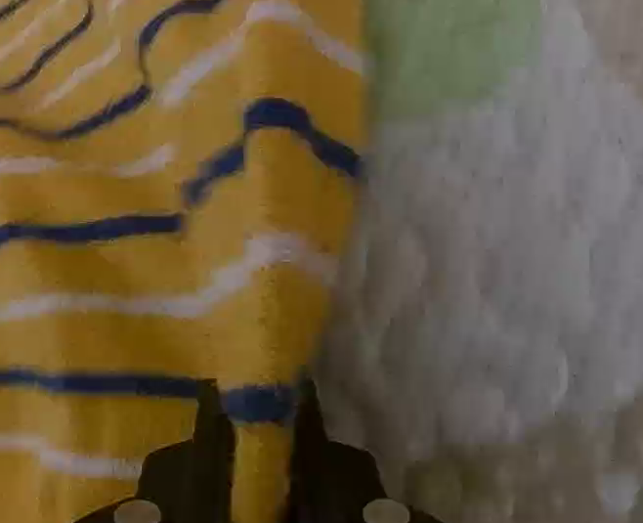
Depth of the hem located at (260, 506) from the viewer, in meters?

0.092 m

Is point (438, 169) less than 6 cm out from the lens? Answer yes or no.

No

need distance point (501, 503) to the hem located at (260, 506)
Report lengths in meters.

0.045 m

